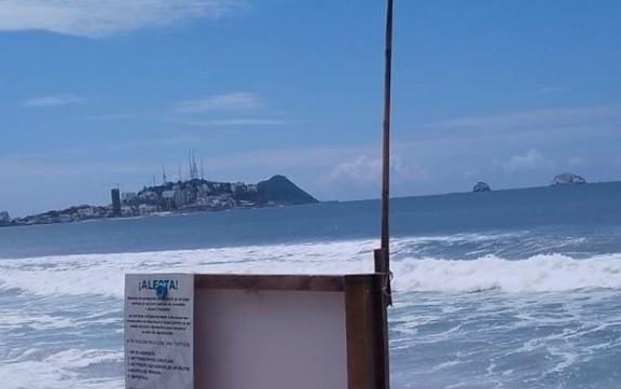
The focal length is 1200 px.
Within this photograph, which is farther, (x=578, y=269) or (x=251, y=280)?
(x=578, y=269)

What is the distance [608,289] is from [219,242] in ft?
159

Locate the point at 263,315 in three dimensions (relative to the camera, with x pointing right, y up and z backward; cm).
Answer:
(-17, -43, -426)

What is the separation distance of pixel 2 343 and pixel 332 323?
14270 millimetres

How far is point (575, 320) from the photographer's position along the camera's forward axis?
16096 mm

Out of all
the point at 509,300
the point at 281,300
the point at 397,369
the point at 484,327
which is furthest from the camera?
the point at 509,300

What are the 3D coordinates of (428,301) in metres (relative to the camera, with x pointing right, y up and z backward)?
(1.98, -1.79, -20.24)

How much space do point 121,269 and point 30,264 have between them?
9859 mm

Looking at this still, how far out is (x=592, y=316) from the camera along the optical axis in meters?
16.5

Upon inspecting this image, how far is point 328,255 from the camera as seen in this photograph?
38.8m

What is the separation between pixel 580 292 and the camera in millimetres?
20200

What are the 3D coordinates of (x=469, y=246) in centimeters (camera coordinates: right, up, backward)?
(528, -171, -3995)

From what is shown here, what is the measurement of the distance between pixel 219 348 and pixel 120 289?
22535 millimetres

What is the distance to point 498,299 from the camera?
65.3 feet

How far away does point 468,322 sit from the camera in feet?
54.3

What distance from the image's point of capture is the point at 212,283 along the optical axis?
14.5ft

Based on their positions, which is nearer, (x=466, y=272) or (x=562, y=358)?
(x=562, y=358)

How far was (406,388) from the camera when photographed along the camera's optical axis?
1151 cm

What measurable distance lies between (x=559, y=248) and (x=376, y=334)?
2960cm

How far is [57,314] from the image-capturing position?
2188cm

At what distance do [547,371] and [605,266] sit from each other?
35.7ft

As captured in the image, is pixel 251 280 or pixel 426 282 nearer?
pixel 251 280

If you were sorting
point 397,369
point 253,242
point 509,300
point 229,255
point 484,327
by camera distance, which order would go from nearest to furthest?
1. point 397,369
2. point 484,327
3. point 509,300
4. point 229,255
5. point 253,242
